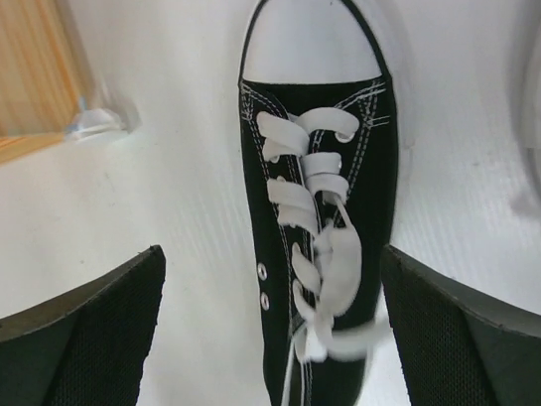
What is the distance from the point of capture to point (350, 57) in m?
0.176

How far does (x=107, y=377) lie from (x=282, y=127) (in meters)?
0.120

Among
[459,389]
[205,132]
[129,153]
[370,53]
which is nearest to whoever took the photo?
[459,389]

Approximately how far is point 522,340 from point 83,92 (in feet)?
0.870

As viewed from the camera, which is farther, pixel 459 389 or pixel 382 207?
pixel 382 207

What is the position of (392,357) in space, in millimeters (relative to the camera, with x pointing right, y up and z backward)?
(76, -96, -239)

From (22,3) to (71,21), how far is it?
4.3 centimetres

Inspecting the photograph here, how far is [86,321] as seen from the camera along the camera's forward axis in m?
0.089

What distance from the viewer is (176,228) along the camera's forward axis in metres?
0.271

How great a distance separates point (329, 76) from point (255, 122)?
4.1 cm

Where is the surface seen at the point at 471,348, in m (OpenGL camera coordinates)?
(0.042, -0.030, -0.079)

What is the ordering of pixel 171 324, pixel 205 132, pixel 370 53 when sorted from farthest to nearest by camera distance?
pixel 171 324
pixel 205 132
pixel 370 53

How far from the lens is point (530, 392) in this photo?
0.201ft

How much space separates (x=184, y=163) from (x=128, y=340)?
0.161 meters

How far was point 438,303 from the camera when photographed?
0.095 metres

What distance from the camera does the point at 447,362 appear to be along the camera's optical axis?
3.57 inches

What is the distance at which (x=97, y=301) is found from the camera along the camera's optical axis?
0.094 meters

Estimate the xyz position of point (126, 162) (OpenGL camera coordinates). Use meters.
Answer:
(-0.101, 0.029, -0.273)

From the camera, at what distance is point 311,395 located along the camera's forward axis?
0.201 meters

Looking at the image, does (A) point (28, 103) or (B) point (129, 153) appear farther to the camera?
(B) point (129, 153)

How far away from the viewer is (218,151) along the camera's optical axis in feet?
0.814

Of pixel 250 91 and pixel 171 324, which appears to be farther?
pixel 171 324

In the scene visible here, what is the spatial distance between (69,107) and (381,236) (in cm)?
19.9
